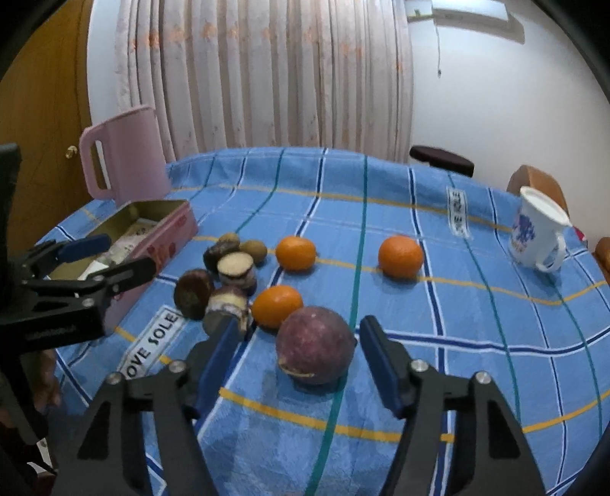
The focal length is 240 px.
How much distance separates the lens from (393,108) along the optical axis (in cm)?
168.2

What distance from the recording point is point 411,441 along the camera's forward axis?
0.137 ft

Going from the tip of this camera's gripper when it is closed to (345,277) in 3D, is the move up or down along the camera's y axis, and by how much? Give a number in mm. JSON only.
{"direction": "up", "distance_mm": 20}

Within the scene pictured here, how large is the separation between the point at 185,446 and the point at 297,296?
136mm

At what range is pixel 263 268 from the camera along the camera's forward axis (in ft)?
0.778

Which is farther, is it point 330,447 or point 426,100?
point 426,100

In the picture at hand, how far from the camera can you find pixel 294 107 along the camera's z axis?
1.199 metres

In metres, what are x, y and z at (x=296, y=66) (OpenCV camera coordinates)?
(-0.008, -1.147, 1.025)

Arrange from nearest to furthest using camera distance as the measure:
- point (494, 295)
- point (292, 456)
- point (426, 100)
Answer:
point (292, 456)
point (494, 295)
point (426, 100)

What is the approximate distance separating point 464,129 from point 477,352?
98.71 inches

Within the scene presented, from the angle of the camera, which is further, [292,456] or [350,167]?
[350,167]

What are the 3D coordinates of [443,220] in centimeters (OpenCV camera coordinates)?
(22.2, -6.2, 30.3)

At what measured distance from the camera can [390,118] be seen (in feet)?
5.685

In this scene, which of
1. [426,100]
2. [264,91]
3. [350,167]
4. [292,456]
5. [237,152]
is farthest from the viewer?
[426,100]

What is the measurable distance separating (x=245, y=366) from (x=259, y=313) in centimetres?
4.1

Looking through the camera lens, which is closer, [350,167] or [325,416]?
[325,416]

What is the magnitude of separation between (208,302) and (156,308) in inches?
2.89

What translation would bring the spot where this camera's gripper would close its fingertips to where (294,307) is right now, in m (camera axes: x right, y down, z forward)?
(-0.004, -0.003, 0.036)

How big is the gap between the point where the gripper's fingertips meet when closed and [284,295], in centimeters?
4.3

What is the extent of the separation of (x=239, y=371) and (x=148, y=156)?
1.471ft

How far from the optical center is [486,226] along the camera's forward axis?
28.3 centimetres

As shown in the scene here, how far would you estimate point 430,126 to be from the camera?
1824 mm

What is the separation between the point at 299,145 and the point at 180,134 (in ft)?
2.448

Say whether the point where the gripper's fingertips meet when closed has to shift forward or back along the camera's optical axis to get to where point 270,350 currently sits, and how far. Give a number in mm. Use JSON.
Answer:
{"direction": "forward", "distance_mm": 34}

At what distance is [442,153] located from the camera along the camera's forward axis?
64.50 inches

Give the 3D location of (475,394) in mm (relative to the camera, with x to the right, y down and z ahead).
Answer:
(60, 45, 52)

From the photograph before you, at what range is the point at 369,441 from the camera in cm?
10.4
